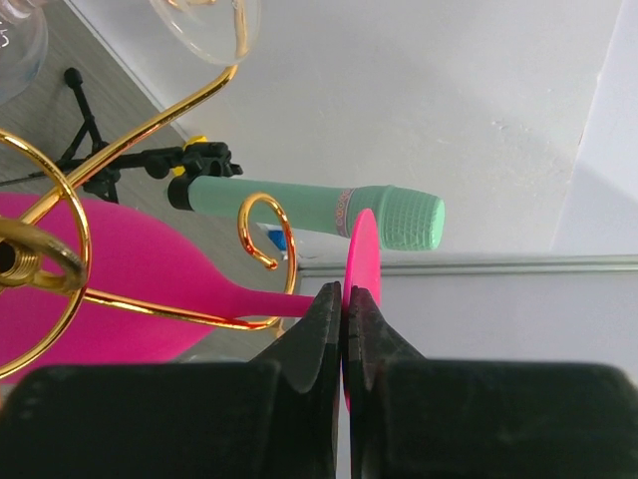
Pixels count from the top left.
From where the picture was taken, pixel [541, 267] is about 91.1 cm away.
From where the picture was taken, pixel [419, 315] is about 96.8 cm away.
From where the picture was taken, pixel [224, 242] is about 76.7 cm away.
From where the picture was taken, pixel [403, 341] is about 9.4 cm away.
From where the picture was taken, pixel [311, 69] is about 55.6 cm away.
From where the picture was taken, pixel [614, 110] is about 53.8 cm away.
